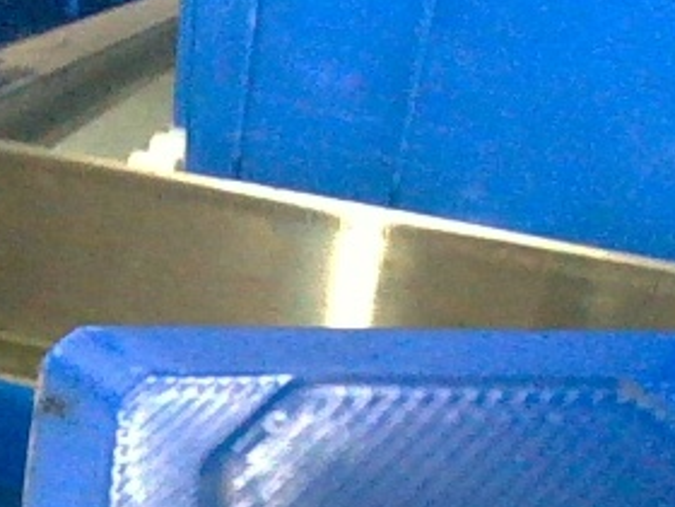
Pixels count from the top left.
### For this image, determine the depth of point x=285, y=39.
37.5 centimeters

### Which object, point x=25, y=346 or point x=167, y=469, has more distance to the camera?
Point x=25, y=346

### Point x=673, y=394 further away than point x=505, y=252? Yes or no?
No

### Estimate depth: point x=594, y=452.
6.5 centimeters

### I want to know how far point x=124, y=418 is from the camera.
6.7 centimeters

